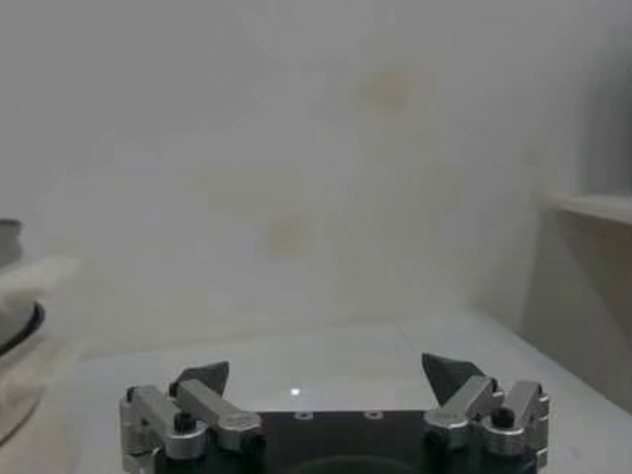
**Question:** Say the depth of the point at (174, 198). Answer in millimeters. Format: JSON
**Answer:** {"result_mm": 640}

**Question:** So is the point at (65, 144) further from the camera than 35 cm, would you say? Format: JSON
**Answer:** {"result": true}

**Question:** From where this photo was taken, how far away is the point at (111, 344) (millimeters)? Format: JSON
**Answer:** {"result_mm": 654}

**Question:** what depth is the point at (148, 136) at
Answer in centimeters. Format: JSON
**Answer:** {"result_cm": 62.2}

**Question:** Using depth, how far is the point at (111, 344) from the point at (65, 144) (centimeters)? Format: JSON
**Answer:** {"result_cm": 27.3}

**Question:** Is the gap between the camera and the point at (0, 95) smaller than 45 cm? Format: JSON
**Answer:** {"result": false}

